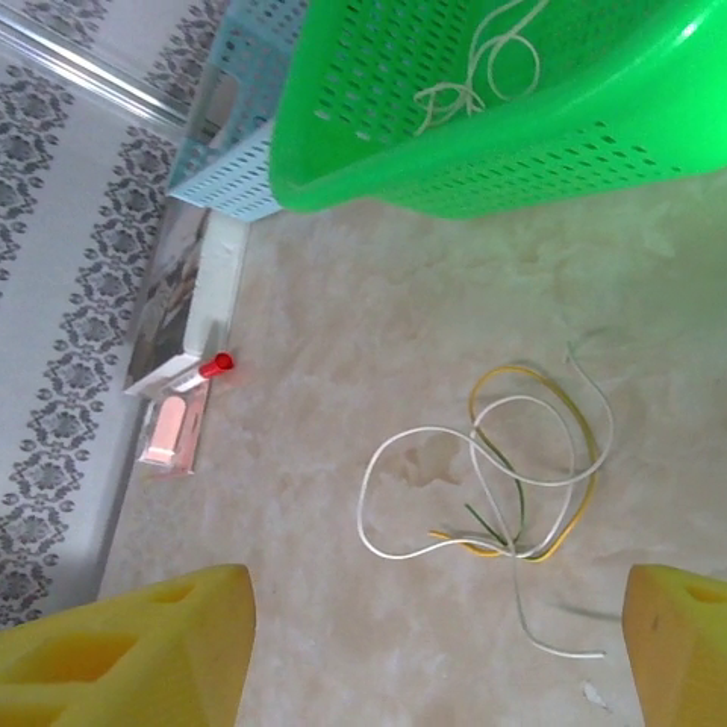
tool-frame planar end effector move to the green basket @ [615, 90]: 4.3 centimetres right, 7.1 centimetres up
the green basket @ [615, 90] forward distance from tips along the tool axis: 8.9 centimetres
